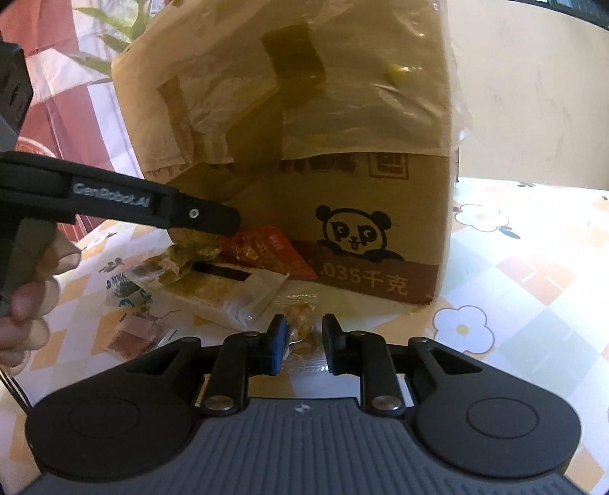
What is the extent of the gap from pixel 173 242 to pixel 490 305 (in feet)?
1.051

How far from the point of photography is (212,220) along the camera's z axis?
0.159 m

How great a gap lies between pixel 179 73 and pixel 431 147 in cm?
16.9

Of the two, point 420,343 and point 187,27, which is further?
point 187,27

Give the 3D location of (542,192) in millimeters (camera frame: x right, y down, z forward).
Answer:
(298, -77, 259)

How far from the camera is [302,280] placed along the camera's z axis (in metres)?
0.217

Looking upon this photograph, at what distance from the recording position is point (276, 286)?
0.206 metres

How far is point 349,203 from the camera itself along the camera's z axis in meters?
0.157

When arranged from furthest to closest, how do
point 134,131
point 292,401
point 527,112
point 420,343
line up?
point 527,112 > point 134,131 > point 420,343 > point 292,401

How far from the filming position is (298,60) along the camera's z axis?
115 millimetres

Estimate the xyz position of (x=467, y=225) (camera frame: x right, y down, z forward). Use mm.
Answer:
(153, -27, 236)

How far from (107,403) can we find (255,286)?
0.499 ft

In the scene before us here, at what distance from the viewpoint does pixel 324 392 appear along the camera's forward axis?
0.458ft

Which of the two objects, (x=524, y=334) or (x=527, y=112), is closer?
(x=524, y=334)

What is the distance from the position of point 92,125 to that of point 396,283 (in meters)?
0.658

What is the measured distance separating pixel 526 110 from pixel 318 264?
1.368m

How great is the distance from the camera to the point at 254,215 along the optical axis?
0.669 ft

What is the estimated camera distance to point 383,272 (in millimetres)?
173

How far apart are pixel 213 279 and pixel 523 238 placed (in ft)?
0.885

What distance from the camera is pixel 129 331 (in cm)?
20.3

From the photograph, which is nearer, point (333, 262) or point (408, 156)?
point (408, 156)

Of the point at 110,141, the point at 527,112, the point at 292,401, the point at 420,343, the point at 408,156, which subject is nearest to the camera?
the point at 292,401

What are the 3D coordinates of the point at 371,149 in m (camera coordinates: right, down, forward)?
(0.032, -0.050, 0.128)
